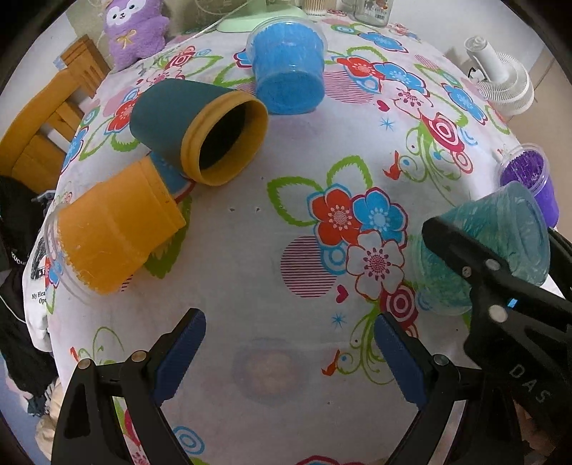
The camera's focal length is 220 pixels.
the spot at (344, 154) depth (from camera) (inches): 6
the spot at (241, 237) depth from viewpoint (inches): 5
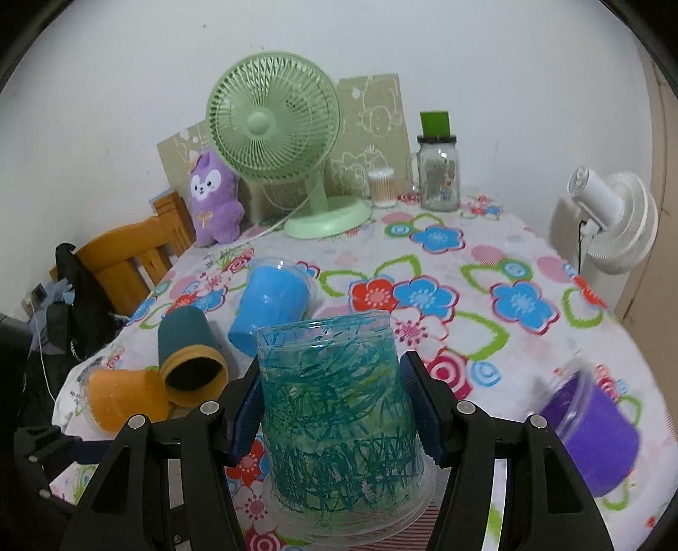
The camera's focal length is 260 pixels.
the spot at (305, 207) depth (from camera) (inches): 20
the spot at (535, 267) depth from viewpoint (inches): 10
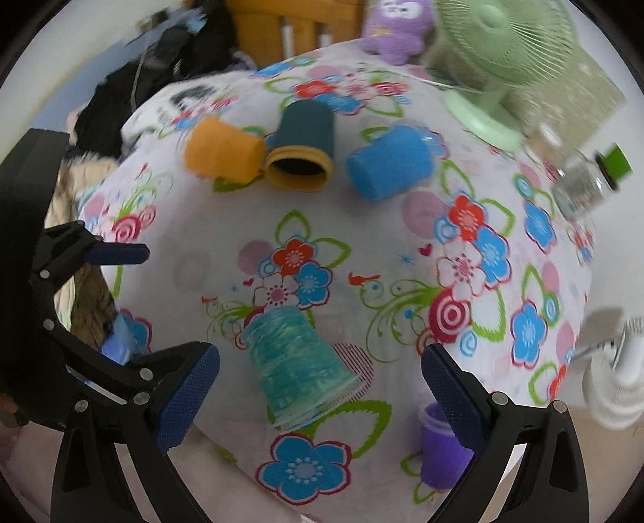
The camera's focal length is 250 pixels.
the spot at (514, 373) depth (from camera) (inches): 8
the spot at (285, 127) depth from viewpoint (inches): 9
